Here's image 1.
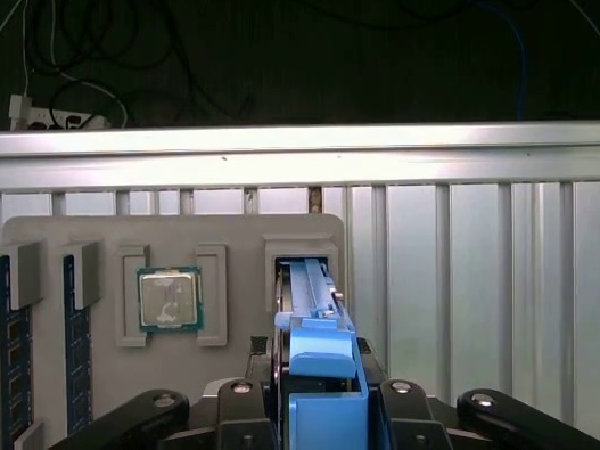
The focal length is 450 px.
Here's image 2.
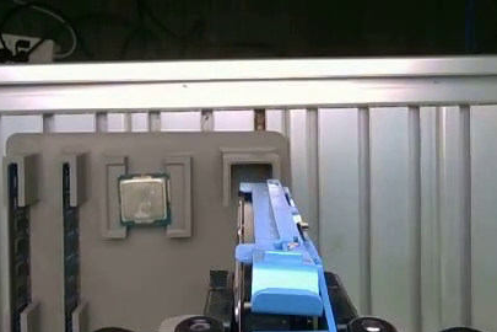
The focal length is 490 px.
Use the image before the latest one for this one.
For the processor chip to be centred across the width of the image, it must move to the right.
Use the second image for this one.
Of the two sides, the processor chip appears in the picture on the left.
